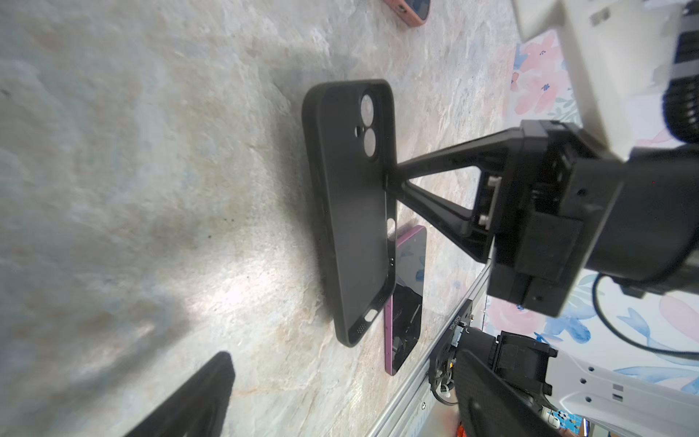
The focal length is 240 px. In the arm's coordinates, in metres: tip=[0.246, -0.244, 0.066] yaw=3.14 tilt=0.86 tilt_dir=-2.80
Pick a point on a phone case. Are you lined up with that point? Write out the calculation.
Phone case: at (350, 211)
Spot straight below the gripper: (261, 309)
Offset right in the image: about 0.051 m
Offset up in the image: about 0.045 m
Image right, in the arm's axes = (cos(yaw), sin(yaw)) = (cos(3.14), sin(3.14)) = (-1.000, 0.002)
Image up, in the arm's axes = (-sin(yaw), cos(yaw)) = (-0.002, -1.000)
Move = offset right * image right + offset up * image up = 0.051 * (-1.000, 0.002) + 0.045 * (-0.002, -1.000) = (-0.051, -0.045) m
Target = tip + move = (0.246, -0.244) + (-0.051, -0.045) = (0.195, -0.289) m
Distance to move = sqrt((-0.051)^2 + (-0.045)^2) = 0.068 m
Lined up (within 0.02 m)? 0.068 >= 0.02, so no
